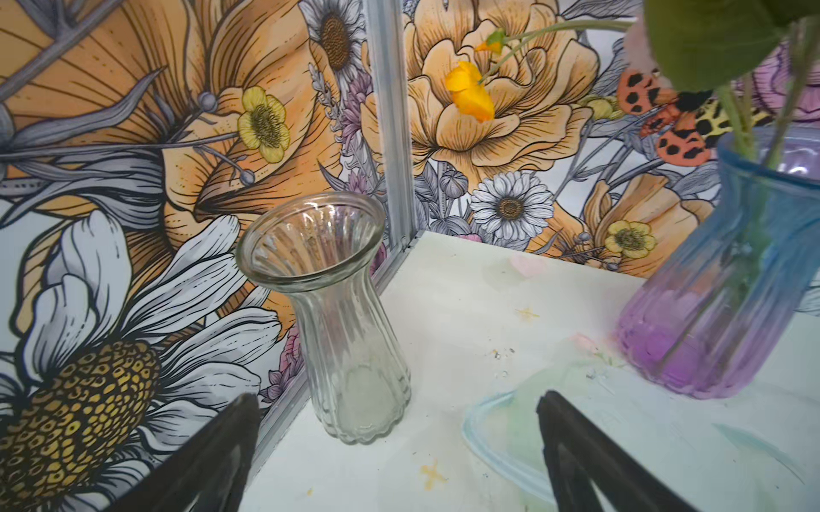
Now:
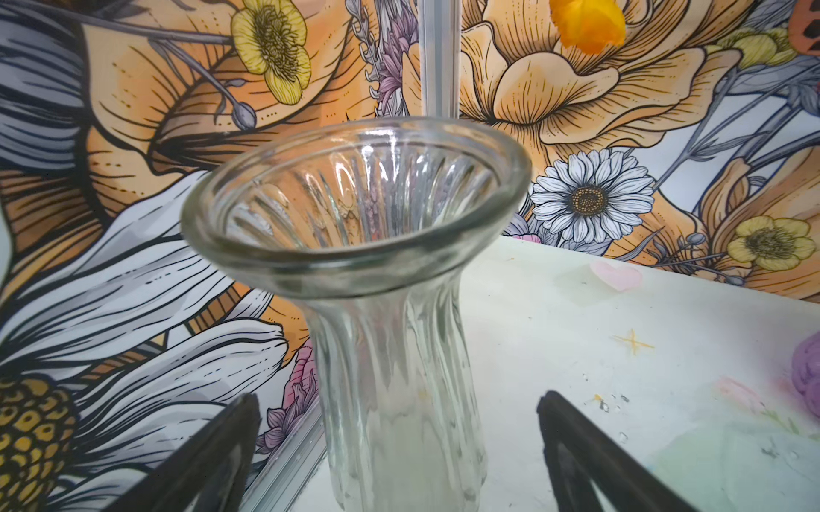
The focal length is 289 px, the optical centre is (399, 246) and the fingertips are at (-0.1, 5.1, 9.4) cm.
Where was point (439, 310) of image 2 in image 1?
[359, 296]
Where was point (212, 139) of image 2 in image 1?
[228, 195]
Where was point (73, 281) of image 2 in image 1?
[158, 288]
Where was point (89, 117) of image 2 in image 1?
[165, 197]
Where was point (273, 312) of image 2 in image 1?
[270, 302]
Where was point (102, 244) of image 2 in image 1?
[172, 266]
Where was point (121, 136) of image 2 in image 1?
[180, 204]
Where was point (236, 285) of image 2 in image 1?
[246, 285]
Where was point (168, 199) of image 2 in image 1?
[205, 235]
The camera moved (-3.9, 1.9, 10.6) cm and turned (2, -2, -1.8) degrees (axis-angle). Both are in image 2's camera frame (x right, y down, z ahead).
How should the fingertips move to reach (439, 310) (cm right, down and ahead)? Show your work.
Match in image 1: (359, 296)
Lens distortion: small
Without the rotation = (359, 296) rotated by (-2, 2, 1.8) degrees = (367, 305)
Shift in x = 367 - 439 = -72 px
Pixels from centre = 367 - 399 = -32 px
Depth = (focal length * move right - pixels from centre * move ahead) / shift = (289 * (-3.9) - (-32) * 10.6) / (-72) = (-1127.1 - (-339.2)) / (-72) = -787.9 / (-72) = 10.9 cm
Right of the camera = (x - centre x) * depth / focal length = (439 - 399) * 10.9 / 289 = 1.5 cm
Down from the camera = (y - centre y) * depth / focal length = (310 - 246) * 10.9 / 289 = 2.4 cm
From the fingertips = (right, down, depth) - fingertips = (1.5, 2.4, 10.9) - (-0.1, 5.1, 9.4) = (1.6, -2.7, 1.5) cm
Would closing now pinch that exact spot? no
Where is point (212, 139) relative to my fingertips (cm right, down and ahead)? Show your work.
Match in image 1: (228, 195)
Lens distortion: small
Without the rotation = (228, 195) rotated by (-2, 2, 1.8) degrees = (244, 201)
Shift in y = 201 - 139 = 62 px
Pixels from centre = 201 - 246 = -45 px
Depth = (focal length * move down - pixels from centre * move ahead) / shift = (289 * 1.9 - (-45) * 10.6) / 62 = (549.1 - (-477)) / 62 = 1026.1 / 62 = 16.5 cm
Right of the camera: about -10.7 cm
Down from the camera: about -5.7 cm
From the fingertips = (right, down, depth) - fingertips = (-10.7, -5.7, 16.5) - (-0.1, 5.1, 9.4) = (-10.6, -10.8, 7.1) cm
Would closing now pinch that exact spot? no
